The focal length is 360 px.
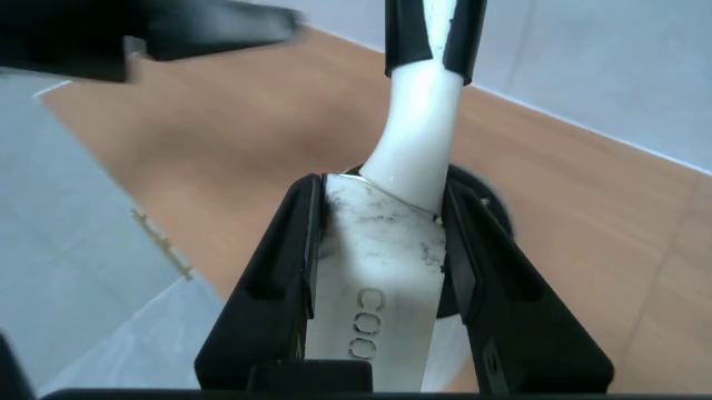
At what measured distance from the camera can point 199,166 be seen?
2.149 ft

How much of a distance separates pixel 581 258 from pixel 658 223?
132mm

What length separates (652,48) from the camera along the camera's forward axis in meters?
0.476

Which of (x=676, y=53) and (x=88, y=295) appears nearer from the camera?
(x=676, y=53)

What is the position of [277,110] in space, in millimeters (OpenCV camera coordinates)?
(-162, -187, 761)

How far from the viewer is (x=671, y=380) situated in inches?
14.32

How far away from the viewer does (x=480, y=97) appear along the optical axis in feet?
2.309

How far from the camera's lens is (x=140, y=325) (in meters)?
1.323

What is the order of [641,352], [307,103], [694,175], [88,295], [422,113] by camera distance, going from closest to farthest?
[422,113] → [641,352] → [694,175] → [307,103] → [88,295]

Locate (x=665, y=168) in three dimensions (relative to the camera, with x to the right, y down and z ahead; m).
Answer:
(0.468, -0.047, 0.543)

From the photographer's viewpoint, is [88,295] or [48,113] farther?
[88,295]

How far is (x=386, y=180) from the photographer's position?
122 mm

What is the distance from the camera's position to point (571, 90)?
57.9cm

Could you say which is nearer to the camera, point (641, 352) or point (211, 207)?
point (641, 352)

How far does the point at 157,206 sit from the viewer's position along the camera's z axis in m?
0.591

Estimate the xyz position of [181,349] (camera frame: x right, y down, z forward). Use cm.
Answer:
(-60.2, 52.3, 126.0)

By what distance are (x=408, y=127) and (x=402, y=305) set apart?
0.194 feet

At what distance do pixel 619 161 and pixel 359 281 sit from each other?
604 millimetres

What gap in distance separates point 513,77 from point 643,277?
37.3 centimetres

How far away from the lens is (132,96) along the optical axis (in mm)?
867

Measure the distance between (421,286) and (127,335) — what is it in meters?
1.532

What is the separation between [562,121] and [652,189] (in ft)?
0.559

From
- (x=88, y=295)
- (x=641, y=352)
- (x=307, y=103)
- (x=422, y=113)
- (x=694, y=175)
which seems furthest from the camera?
(x=88, y=295)
